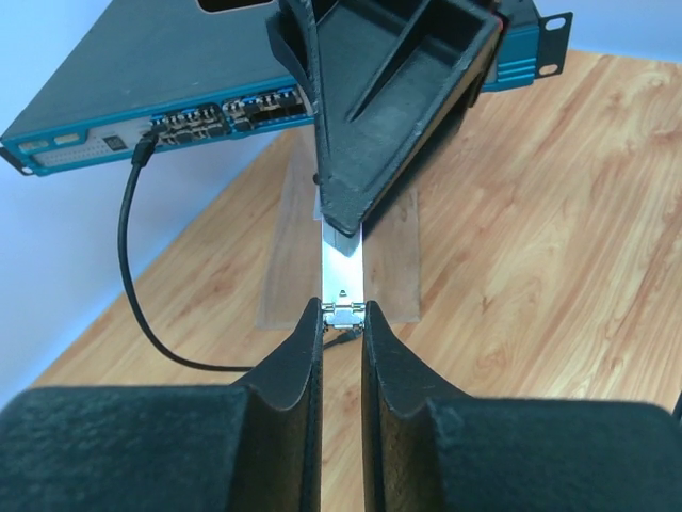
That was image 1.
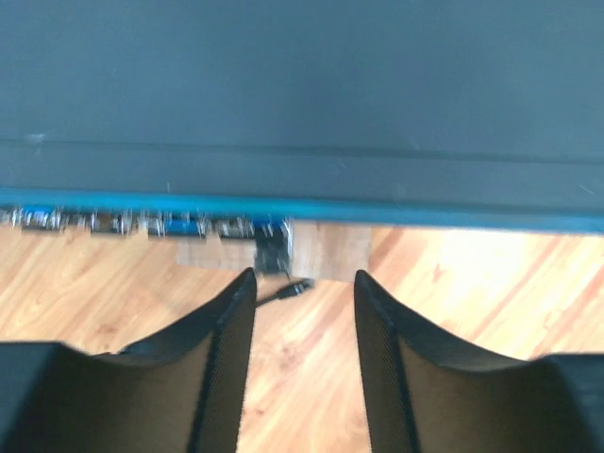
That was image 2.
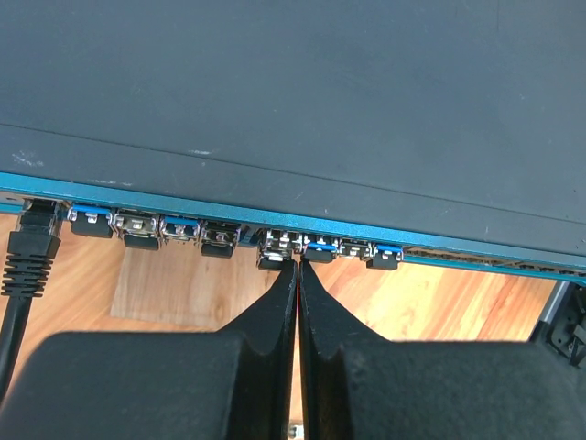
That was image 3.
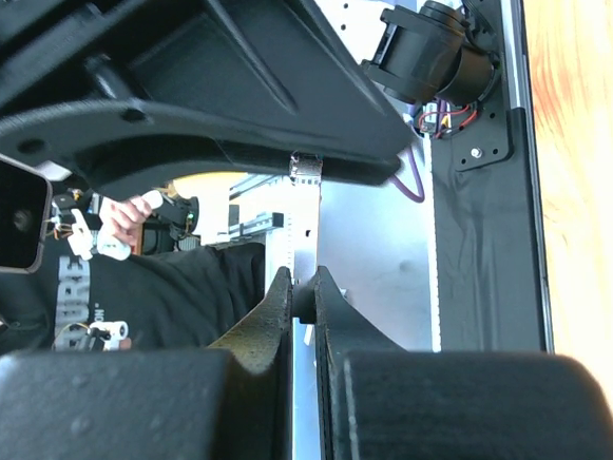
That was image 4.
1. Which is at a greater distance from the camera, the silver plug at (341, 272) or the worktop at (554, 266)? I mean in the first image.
the worktop
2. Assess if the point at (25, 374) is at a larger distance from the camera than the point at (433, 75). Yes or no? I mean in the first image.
yes
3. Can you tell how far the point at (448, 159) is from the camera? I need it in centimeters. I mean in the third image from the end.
11.1 centimeters
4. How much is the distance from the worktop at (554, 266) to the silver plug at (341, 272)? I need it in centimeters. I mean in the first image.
44.8 centimeters
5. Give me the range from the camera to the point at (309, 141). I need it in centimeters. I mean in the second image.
11.4 centimeters
